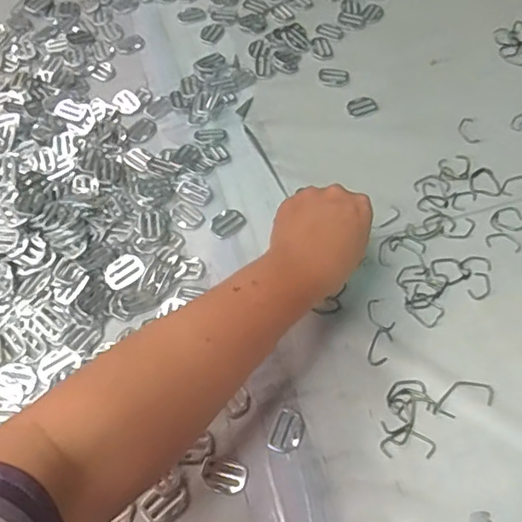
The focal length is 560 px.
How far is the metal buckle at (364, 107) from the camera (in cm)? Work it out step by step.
Opposite edges: (347, 111), (376, 102)
True size ≈ 3.3 cm
Apparent size = √((376 − 347)² + (111 − 102)²) = 30 px
Depth = focal length × true size ÷ apparent size = 560 × 3.3 ÷ 30 = 61.6 cm
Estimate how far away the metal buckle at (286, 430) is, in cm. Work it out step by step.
Opposite edges: (295, 409), (280, 453)
True size ≈ 3.6 cm
Apparent size = √((295 − 280)² + (453 − 409)²) = 46 px
Depth = focal length × true size ÷ apparent size = 560 × 3.6 ÷ 46 = 43.8 cm
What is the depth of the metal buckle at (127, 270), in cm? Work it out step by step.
Opposite edges: (106, 283), (140, 259)
True size ≈ 3.7 cm
Apparent size = √((140 − 106)² + (283 − 259)²) = 42 px
Depth = focal length × true size ÷ apparent size = 560 × 3.7 ÷ 42 = 49.3 cm
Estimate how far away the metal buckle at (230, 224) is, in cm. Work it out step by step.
Opposite edges: (213, 234), (242, 213)
True size ≈ 3.3 cm
Apparent size = √((242 − 213)² + (234 − 213)²) = 36 px
Depth = focal length × true size ÷ apparent size = 560 × 3.3 ÷ 36 = 51.3 cm
